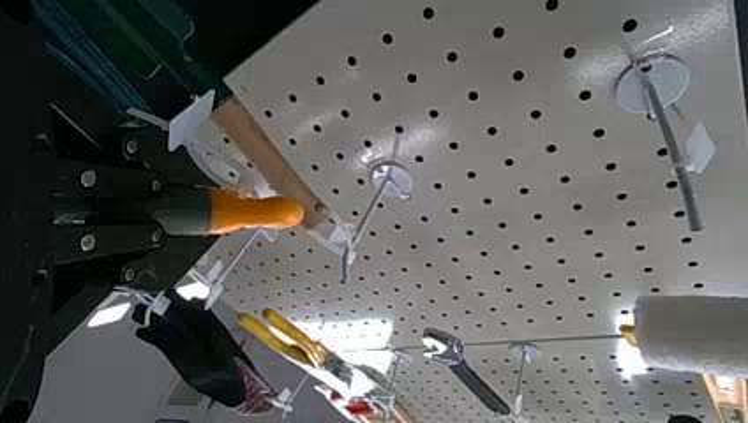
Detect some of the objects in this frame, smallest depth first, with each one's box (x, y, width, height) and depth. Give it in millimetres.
wooden handle: [212, 99, 116, 130]; 195 mm
metal pegboard hook: [616, 49, 88, 184]; 208 mm
white paint roller: [621, 296, 127, 83]; 209 mm
white pegboard: [226, 0, 522, 423]; 292 mm
black adjustable wrench: [422, 328, 90, 88]; 303 mm
metal pegboard hook: [340, 162, 73, 120]; 308 mm
metal pegboard hook: [187, 227, 90, 83]; 352 mm
yellow handled pliers: [240, 308, 92, 60]; 391 mm
metal pegboard hook: [510, 342, 32, 79]; 440 mm
black glove: [132, 289, 122, 118]; 461 mm
metal pegboard hook: [270, 372, 40, 49]; 583 mm

